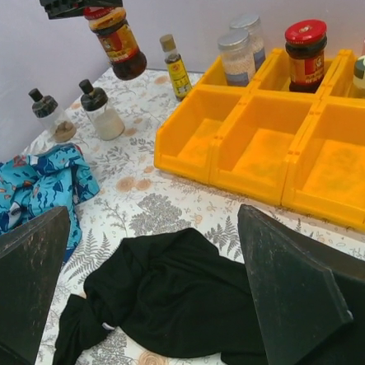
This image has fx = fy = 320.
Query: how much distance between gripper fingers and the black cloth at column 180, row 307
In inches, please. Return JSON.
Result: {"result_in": 12.8}
